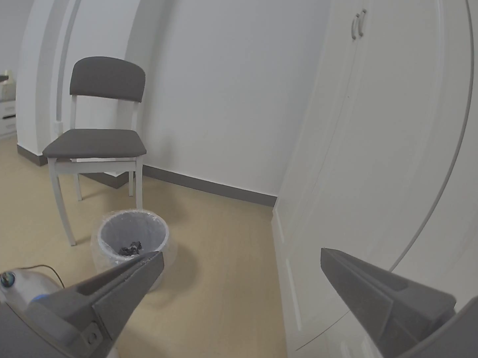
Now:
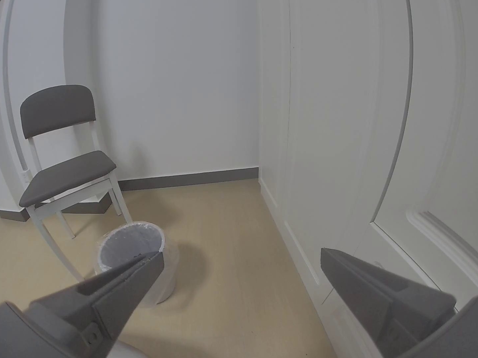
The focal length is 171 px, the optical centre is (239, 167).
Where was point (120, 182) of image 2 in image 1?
[143, 167]
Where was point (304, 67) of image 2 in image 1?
[354, 119]
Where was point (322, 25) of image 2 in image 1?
[383, 85]
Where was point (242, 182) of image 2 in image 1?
[256, 207]
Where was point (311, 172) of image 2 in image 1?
[330, 222]
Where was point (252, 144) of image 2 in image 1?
[278, 173]
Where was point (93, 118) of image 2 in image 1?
[139, 100]
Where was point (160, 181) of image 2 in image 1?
[179, 179]
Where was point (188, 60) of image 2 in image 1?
[243, 76]
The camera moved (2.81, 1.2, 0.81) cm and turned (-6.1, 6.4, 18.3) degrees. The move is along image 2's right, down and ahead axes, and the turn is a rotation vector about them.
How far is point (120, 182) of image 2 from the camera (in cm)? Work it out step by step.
Match in image 1: (143, 167)
Lens distortion: too large to triangulate
Depth ≈ 115.1 cm
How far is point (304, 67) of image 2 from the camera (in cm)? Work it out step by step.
Match in image 1: (354, 119)
Lens distortion: too large to triangulate
Depth ≈ 41.4 cm
